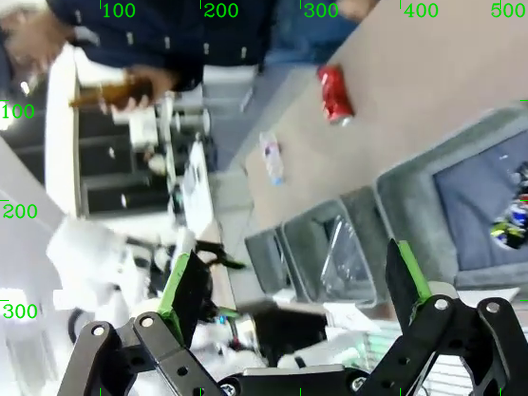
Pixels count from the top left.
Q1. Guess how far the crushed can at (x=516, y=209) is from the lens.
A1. Roughly 37.6 centimetres

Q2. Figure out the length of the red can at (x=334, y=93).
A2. Roughly 13.1 centimetres

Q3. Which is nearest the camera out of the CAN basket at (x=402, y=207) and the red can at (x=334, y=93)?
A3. The CAN basket

